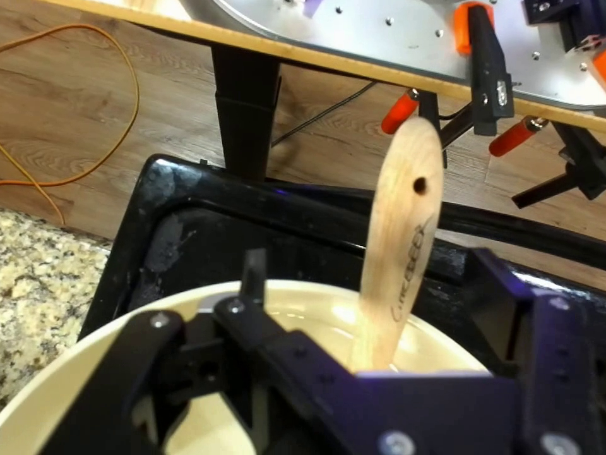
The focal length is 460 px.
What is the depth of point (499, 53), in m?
0.33
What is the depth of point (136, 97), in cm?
126.3
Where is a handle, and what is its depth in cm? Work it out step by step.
Position in the image: (403, 241)
Opposite edges: (366, 240), (430, 252)
Size in pixels = sqrt((430 - 366)^2 + (252 - 240)^2) = 65 px
Real size ≈ 2.3 cm
Distance = focal length * real size / size in pixels = 460 * 2.3 / 65 = 16.3 cm
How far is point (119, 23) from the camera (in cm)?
128.9
